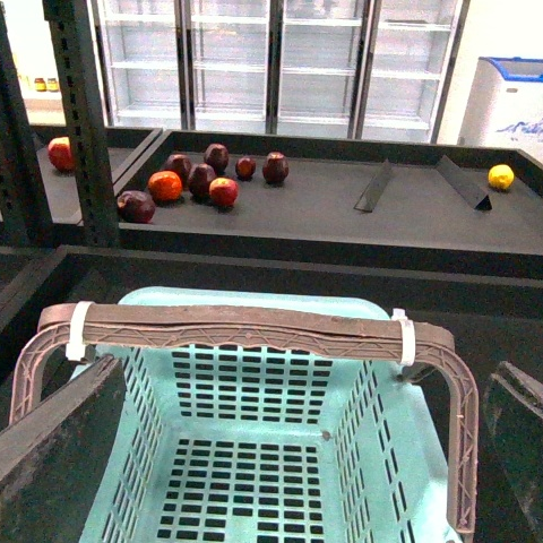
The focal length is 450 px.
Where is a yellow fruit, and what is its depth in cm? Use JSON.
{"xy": [501, 175], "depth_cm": 133.5}
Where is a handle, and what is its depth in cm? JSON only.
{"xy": [111, 325], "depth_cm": 27.7}
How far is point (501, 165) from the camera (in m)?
1.370
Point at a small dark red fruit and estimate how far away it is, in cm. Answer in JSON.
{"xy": [275, 169], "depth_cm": 129.8}
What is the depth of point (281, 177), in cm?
131.8
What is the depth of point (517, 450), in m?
0.089
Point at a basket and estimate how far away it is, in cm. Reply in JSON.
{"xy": [250, 441], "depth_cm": 55.8}
